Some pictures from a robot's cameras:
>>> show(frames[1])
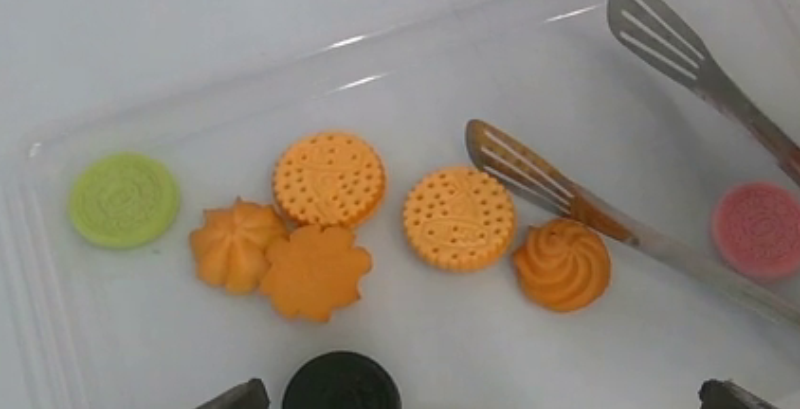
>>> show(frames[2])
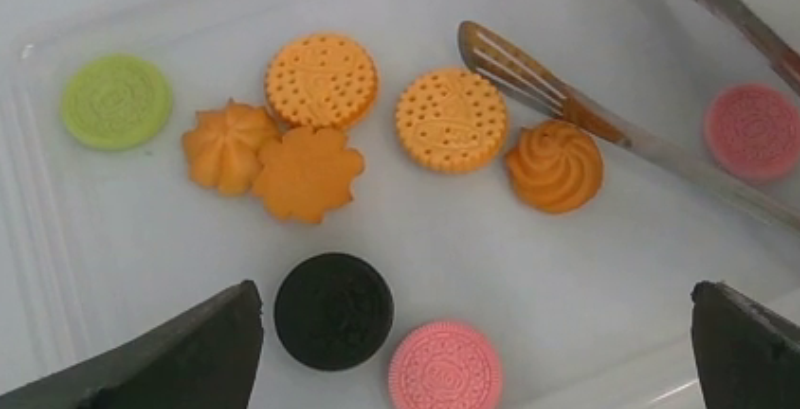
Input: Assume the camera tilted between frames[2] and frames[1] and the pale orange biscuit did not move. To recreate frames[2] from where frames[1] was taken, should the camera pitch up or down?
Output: down
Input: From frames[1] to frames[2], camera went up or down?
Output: down
